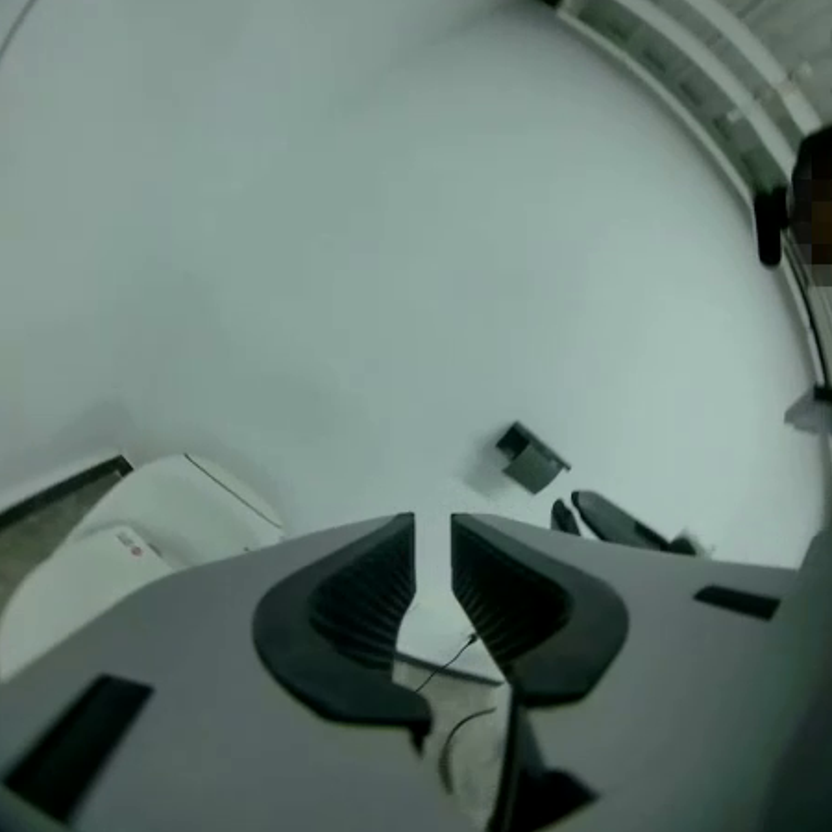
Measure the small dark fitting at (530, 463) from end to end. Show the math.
Physical size ≈ 19.1 cm
Edge pixels: (500, 436), (551, 482)
Apparent size = sqrt((551 - 500)^2 + (482 - 436)^2) = 69 px
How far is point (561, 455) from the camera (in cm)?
80.9
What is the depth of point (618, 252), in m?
0.754
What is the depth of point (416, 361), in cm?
74.5
